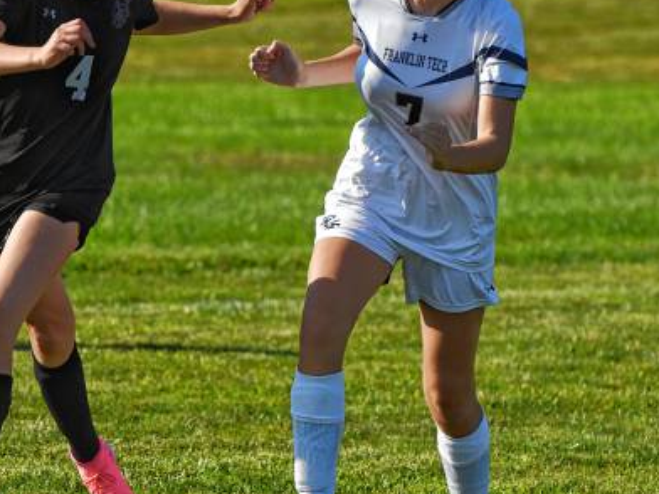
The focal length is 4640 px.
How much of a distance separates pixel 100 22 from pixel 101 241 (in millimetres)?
19569

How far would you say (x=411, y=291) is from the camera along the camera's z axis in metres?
14.6

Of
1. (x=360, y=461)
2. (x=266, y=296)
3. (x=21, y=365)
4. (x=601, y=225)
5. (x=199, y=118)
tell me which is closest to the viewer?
(x=360, y=461)

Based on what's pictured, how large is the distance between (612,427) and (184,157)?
28.2m

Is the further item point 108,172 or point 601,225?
point 601,225

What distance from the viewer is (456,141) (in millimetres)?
14815

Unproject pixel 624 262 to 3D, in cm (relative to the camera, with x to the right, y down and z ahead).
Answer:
(218, 12, 3427)

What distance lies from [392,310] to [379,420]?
8249mm

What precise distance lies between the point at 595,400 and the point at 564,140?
31.7 m

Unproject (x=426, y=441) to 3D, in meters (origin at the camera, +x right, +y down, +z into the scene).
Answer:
(0.41, 0.82, 19.67)

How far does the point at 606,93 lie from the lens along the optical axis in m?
67.6

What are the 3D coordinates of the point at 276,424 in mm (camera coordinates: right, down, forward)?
(-233, 779, 20377)

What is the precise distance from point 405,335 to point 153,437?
7205 millimetres

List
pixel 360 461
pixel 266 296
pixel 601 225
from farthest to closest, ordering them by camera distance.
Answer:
pixel 601 225 > pixel 266 296 > pixel 360 461

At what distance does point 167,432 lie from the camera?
64.7 ft

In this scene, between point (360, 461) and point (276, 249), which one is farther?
point (276, 249)

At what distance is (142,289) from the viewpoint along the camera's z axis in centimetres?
3003

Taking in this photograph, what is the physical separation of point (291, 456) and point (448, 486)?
7.88ft

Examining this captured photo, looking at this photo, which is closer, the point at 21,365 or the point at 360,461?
the point at 360,461

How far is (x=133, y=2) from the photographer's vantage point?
15.3m

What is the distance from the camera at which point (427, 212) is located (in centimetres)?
1470

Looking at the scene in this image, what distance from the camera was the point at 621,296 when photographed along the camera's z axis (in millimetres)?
29889

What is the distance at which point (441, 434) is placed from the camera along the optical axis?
15.2m
